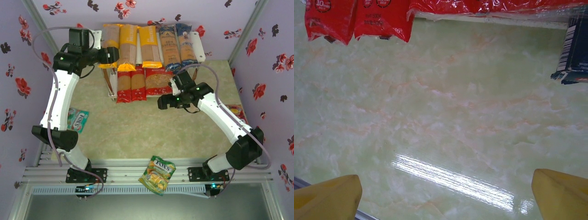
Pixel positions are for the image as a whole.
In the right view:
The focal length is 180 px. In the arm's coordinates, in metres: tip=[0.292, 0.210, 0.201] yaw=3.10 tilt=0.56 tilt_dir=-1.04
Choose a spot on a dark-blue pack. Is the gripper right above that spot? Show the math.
Dark-blue pack: at (574, 50)
Going straight down, the gripper lands at: (485, 136)
Offset right in the picture ≈ 0.089 m
Offset up in the picture ≈ 0.086 m
Picture right, in the arm's axes = (cos(yaw), sin(yaw)) = (cos(3.10), sin(3.10)) = (-0.999, 0.042)
Picture up, in the arm's axes = (-sin(yaw), cos(yaw)) = (-0.042, -0.999)
Move = offset right × picture right + offset up × picture up = 0.089 × (-0.999, 0.042) + 0.086 × (-0.042, -0.999) = (-0.093, -0.082) m
Target = tip + move = (0.292, 0.210) + (-0.093, -0.082) = (0.199, 0.128) m
Length of the move = √((-0.093)² + (-0.082)²) = 0.124 m
Lined up (within 0.02 m)? 0.124 ≥ 0.02, so no
